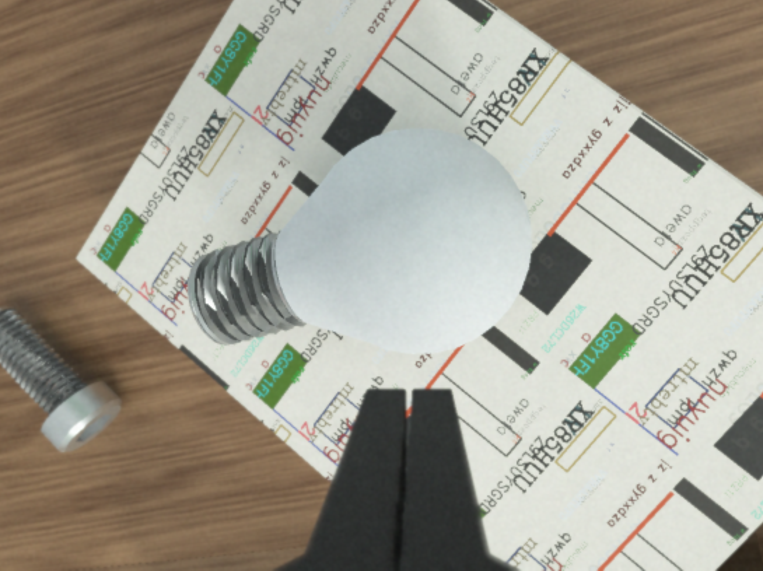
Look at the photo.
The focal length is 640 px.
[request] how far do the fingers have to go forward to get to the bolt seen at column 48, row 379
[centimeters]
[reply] 11.9 cm
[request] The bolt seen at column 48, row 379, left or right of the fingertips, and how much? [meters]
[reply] Left by 0.131 m
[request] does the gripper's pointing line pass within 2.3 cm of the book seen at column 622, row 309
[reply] No
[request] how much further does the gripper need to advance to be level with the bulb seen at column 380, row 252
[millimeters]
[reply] 30 mm
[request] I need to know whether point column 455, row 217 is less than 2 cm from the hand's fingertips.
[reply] No
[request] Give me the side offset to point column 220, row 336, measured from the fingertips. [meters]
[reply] Left by 0.050 m
